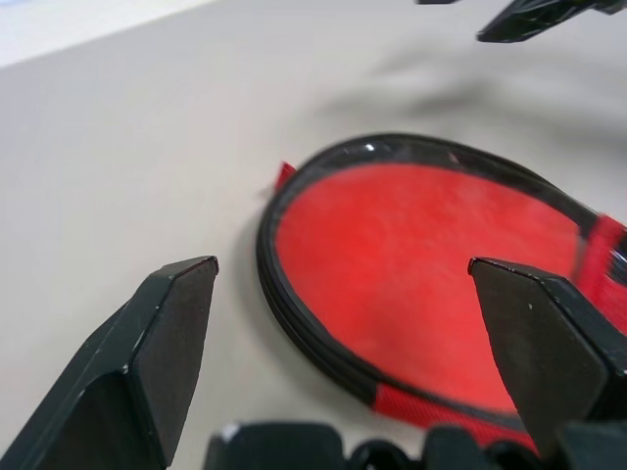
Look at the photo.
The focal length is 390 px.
Query: Distance of the surface at [348, 187] from camera < 0.47 meters? Write 1 for yes and 0 for no.
Result: 1
Query: How much distance separates the camera from the surface at [175, 316]?
Result: Somewhere near 0.074 meters.
Query: Let me check the distance from the surface at [175, 316] to the surface at [458, 161].
Result: Best guess: 0.228 meters.
Query: What distance separates the surface at [184, 287] from the camera?
Result: 0.080 meters or so.
Query: Not the pixel distance, the real one: how far is the surface at [497, 239] from the surface at [562, 189]?
Result: Roughly 0.105 meters in a straight line.
Query: What distance is there between the surface at [486, 301] and the surface at [184, 287]?
Result: It's about 0.072 meters.
